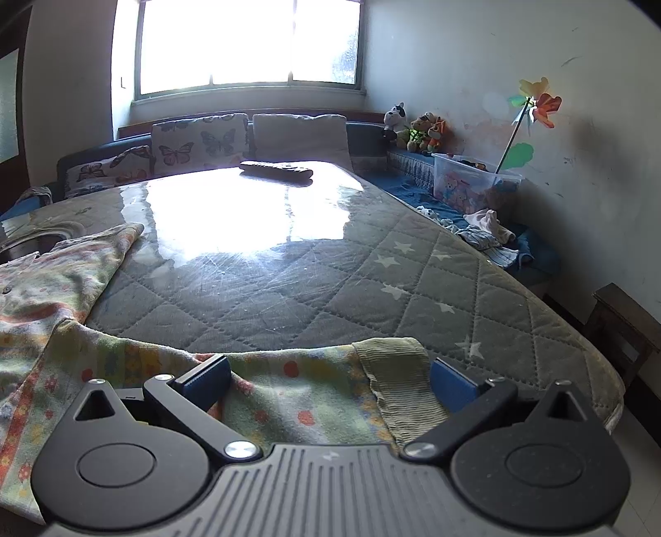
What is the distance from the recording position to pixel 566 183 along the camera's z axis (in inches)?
39.40

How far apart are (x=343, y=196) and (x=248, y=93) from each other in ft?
7.92

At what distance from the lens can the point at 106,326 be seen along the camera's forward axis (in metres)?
0.18

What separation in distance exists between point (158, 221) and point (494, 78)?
1.74 m

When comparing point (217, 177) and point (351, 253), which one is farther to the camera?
point (217, 177)

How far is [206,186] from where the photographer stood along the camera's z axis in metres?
0.49

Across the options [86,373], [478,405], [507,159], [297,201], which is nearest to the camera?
[478,405]

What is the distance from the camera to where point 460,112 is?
1517 millimetres

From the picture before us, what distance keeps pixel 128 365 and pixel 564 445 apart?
191 mm

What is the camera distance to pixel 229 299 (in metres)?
0.22

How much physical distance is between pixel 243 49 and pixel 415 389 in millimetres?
2997

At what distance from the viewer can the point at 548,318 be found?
217mm

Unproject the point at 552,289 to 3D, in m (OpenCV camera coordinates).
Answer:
(1.051, 0.013, 1.173)

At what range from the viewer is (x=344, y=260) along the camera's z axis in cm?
27.7

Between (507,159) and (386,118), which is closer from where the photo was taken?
(507,159)

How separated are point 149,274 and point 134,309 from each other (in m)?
0.05

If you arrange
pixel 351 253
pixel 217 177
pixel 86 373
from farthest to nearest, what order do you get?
pixel 217 177 > pixel 351 253 > pixel 86 373

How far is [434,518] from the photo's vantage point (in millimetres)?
37

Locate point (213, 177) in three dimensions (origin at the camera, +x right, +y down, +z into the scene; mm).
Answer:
(-232, -216, 552)

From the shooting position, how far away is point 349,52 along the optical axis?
2351 mm

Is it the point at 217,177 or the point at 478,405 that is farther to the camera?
the point at 217,177

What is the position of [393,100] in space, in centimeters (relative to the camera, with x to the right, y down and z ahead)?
(51.2, -150.2, 212.6)

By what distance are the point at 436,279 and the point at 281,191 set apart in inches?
11.75
